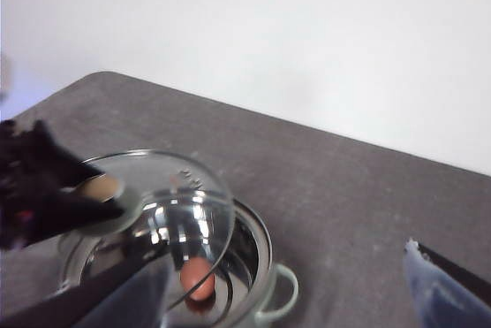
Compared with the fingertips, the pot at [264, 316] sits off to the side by 1.1 in to the left.
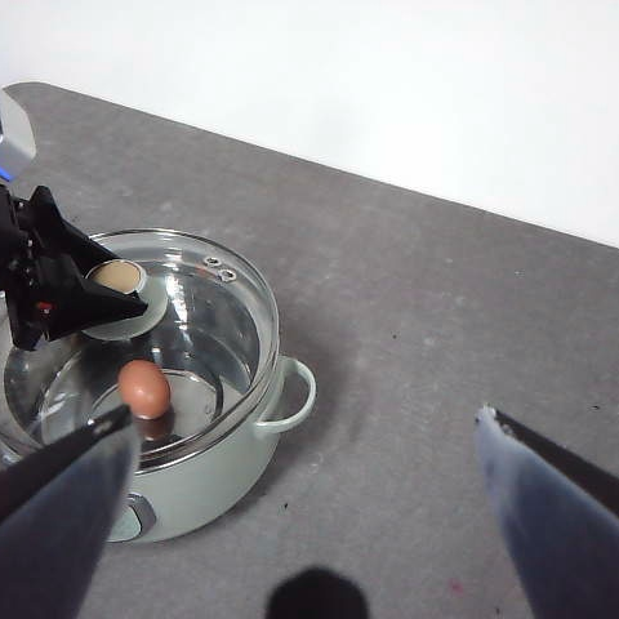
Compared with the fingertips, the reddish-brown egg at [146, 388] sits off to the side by 5.5 in to the left.
